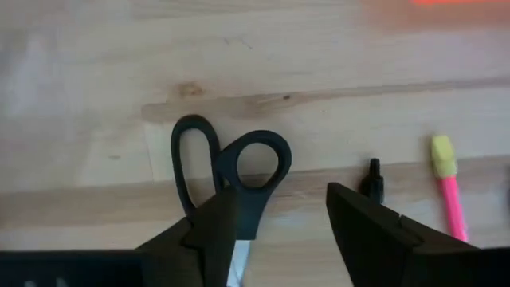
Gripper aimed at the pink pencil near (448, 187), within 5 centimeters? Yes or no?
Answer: No.
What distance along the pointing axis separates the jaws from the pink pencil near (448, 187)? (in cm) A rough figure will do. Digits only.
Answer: 4
